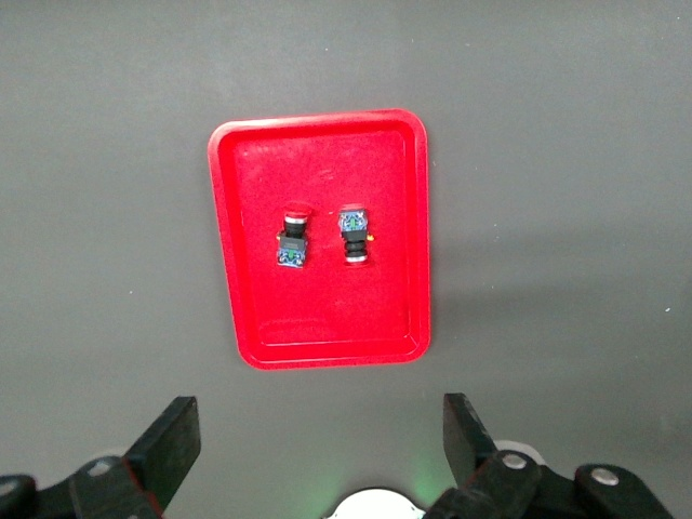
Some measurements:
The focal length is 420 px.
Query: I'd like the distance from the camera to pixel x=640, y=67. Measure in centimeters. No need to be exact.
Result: 50 centimeters
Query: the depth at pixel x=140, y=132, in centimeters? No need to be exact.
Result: 53 centimeters
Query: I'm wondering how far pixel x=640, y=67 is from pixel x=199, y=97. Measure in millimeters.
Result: 535 millimeters
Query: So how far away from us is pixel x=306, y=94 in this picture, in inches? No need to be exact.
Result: 20 inches
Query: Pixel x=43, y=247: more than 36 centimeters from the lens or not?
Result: yep
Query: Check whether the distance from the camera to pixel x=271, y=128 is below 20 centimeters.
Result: nope
